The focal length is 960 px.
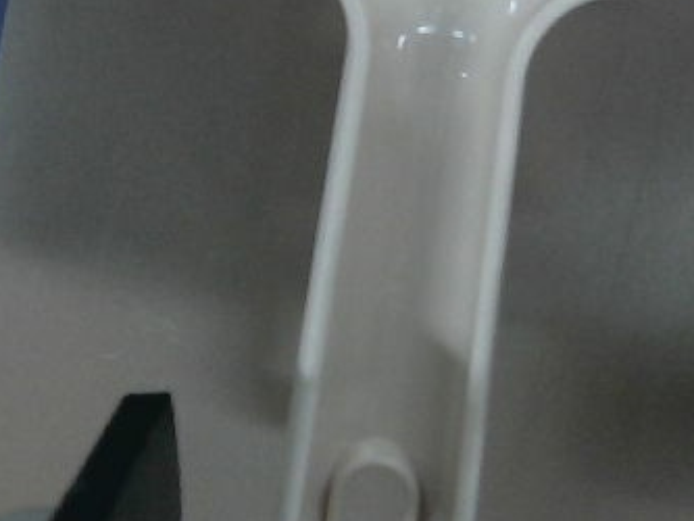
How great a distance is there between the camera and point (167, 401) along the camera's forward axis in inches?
5.31

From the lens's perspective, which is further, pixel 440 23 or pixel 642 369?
pixel 642 369

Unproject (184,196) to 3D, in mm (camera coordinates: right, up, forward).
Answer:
(-40, 16, 237)

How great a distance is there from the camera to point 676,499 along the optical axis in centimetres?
23.6

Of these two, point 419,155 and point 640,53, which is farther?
point 640,53

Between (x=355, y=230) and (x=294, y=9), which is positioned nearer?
(x=355, y=230)

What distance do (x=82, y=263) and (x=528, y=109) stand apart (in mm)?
115

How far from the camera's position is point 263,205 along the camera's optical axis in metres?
0.236

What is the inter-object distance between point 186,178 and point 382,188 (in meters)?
0.080

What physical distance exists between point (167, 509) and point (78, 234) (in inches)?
4.62

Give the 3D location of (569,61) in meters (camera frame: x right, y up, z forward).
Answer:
(0.054, 0.048, 0.230)

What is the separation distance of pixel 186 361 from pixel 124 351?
1.5 cm

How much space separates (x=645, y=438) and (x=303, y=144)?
0.110 meters

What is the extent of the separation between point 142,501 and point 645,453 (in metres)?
0.150

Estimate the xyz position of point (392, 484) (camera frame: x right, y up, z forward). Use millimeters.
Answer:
(9, -45, 195)

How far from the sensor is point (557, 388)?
235 millimetres

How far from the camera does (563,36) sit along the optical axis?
230 millimetres

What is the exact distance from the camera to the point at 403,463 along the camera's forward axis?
0.563 feet

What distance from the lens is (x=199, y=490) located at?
0.240 metres

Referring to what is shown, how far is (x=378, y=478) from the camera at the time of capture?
7.47 inches

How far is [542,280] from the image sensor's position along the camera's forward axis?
233 mm
